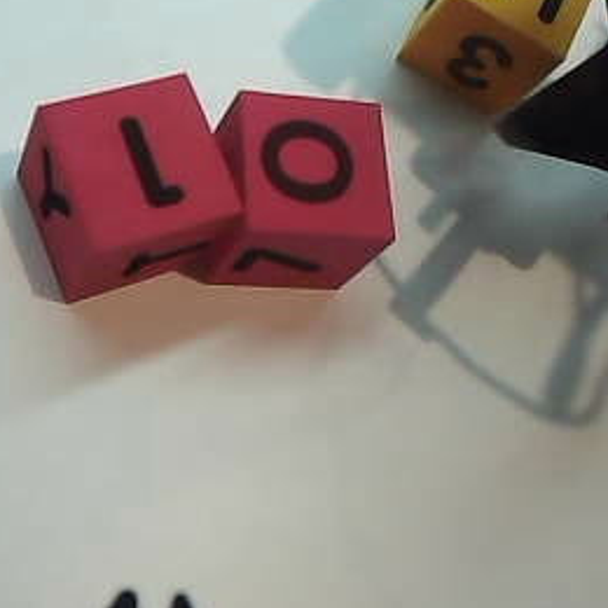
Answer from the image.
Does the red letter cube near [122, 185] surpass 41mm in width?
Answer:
Yes.
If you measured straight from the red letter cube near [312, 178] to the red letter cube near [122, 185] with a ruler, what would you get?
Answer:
Approximately 61mm.
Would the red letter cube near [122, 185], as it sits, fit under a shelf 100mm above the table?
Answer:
Yes.
